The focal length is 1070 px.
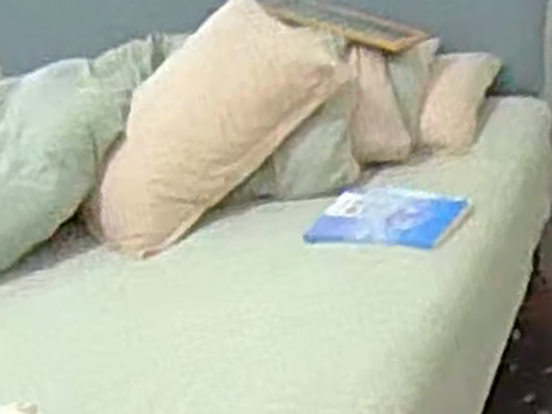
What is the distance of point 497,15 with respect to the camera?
8.576 ft

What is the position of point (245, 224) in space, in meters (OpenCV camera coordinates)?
(-0.063, 0.036, 2.229)

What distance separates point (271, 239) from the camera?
7.113 feet

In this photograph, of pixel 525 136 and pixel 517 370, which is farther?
pixel 525 136

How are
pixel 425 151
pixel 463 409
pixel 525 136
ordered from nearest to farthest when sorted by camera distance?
pixel 463 409, pixel 425 151, pixel 525 136

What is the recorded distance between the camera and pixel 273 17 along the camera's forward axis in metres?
2.314

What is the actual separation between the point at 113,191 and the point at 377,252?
579 millimetres

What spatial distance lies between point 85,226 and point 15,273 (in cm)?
18.2

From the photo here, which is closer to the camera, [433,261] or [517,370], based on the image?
[433,261]

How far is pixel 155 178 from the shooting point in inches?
87.70

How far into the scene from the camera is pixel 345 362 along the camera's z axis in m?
1.753

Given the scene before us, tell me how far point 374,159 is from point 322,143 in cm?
11.6

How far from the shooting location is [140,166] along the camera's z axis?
2225mm

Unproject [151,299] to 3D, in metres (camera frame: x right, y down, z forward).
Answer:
(-0.243, 0.180, 2.068)

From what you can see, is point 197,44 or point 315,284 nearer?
point 315,284

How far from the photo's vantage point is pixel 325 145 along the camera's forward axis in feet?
7.448

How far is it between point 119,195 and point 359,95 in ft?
1.800

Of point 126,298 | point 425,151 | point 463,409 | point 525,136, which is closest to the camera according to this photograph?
point 463,409

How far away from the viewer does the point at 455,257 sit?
192.5 centimetres

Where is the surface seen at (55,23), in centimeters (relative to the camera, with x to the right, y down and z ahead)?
(-59.2, -49.1, 285.4)

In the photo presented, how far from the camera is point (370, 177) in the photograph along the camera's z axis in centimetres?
225.4

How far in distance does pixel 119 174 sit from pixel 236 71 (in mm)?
330

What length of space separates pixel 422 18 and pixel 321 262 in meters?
0.903
